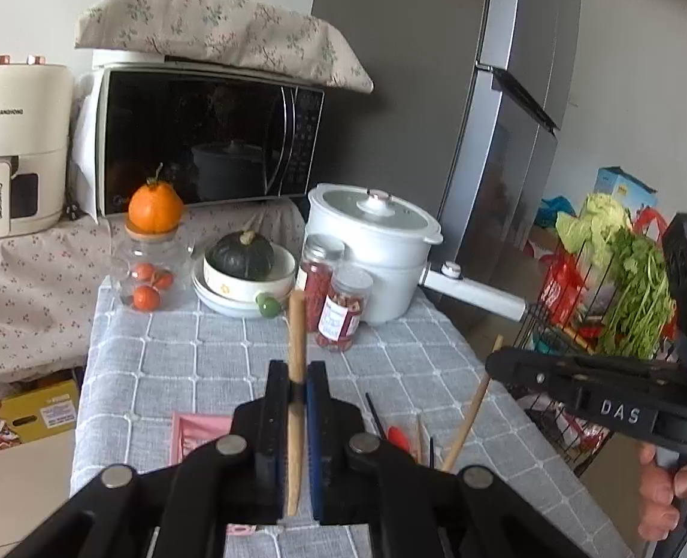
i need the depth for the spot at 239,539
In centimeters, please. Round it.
26 centimeters.
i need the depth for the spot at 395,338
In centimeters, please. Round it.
61 centimeters.
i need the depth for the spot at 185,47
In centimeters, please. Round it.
43 centimeters.
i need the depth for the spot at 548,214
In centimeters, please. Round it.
242 centimeters.
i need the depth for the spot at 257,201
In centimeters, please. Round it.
76 centimeters.
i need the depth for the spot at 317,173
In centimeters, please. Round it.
99 centimeters.
